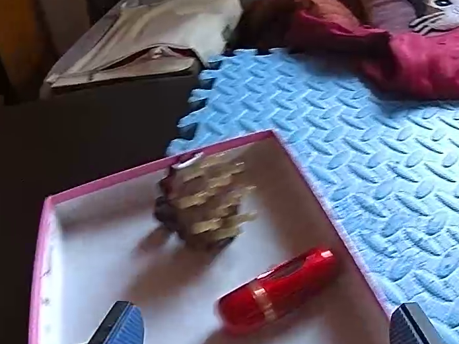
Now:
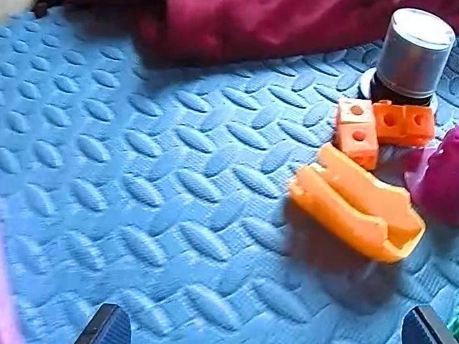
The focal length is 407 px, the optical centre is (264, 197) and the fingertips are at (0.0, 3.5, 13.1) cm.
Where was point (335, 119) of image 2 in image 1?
out of view
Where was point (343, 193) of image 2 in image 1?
out of view
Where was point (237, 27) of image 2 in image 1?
[442, 74]
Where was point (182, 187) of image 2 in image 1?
[430, 172]
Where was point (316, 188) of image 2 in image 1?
out of view
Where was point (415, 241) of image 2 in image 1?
out of view
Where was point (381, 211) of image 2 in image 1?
out of view
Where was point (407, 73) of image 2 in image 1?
out of view
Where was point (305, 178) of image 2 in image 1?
out of view
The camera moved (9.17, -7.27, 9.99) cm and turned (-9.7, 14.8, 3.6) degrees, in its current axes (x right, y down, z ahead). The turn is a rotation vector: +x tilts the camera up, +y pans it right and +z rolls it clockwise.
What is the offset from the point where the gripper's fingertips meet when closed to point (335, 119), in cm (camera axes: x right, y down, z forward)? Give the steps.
Match in image 1: out of view, so can't triangulate
Estimated depth ≈ 23.5 cm
Right of the camera = (x - centre x) × depth / focal length = (335 - 264) × 23.5 / 407 = 4.1 cm
Down from the camera = (y - centre y) × depth / focal length = (119 - 197) × 23.5 / 407 = -4.5 cm
Offset = (right, down, depth) - fingertips = (4.1, -4.5, 23.5) - (0.0, 3.5, 13.1) = (4.1, -8.0, 10.4) cm
Would closing now pinch that exact spot? no
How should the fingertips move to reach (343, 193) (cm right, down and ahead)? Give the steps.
Match in image 1: out of view, so can't triangulate
Estimated depth ≈ 19.3 cm
Right of the camera = (x - centre x) × depth / focal length = (343 - 264) × 19.3 / 407 = 3.7 cm
Down from the camera = (y - centre y) × depth / focal length = (193 - 197) × 19.3 / 407 = -0.2 cm
Offset = (right, down, depth) - fingertips = (3.7, -0.2, 19.3) - (0.0, 3.5, 13.1) = (3.7, -3.7, 6.2) cm
Would closing now pinch that exact spot? no
